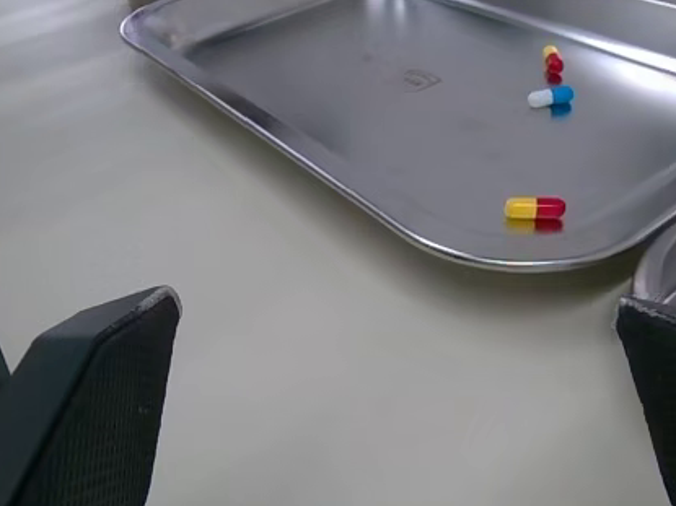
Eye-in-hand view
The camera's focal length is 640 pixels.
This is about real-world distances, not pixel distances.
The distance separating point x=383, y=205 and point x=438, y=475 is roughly 9.0 cm.
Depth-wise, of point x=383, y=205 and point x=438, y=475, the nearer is point x=438, y=475.
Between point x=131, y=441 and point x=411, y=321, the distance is 12.3 cm.
